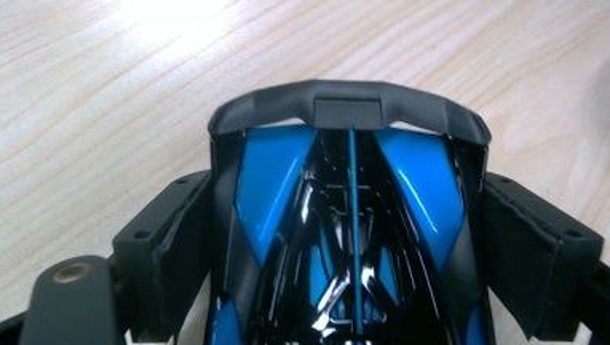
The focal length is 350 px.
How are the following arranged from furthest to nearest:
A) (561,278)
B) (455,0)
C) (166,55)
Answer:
1. (455,0)
2. (166,55)
3. (561,278)

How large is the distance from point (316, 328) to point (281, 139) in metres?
0.040

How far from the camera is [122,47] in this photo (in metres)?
0.135

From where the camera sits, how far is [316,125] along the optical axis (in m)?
0.078

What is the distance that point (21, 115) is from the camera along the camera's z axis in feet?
0.395

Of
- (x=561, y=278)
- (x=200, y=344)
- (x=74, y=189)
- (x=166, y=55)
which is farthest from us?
(x=166, y=55)

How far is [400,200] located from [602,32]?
0.491 ft

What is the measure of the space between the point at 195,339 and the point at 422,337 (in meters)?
0.053

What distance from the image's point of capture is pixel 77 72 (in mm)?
129

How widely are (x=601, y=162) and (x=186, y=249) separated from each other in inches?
5.58

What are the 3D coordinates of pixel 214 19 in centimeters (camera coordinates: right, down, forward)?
(-3.7, -6.3, 14.3)

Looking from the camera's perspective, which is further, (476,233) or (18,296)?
(18,296)

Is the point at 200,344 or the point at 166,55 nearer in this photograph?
the point at 200,344

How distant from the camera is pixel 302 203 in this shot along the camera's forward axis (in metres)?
0.074

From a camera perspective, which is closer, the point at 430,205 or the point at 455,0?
the point at 430,205

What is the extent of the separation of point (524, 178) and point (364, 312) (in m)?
0.086

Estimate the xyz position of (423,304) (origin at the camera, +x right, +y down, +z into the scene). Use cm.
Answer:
(2.3, 2.6, 6.8)

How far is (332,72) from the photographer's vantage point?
0.134 meters

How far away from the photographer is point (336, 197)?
0.074 metres

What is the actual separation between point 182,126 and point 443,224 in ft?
0.298

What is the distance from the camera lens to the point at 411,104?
0.259 feet

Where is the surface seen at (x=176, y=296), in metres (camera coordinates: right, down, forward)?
(-0.026, 0.025, 0.069)

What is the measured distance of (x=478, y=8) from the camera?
153mm
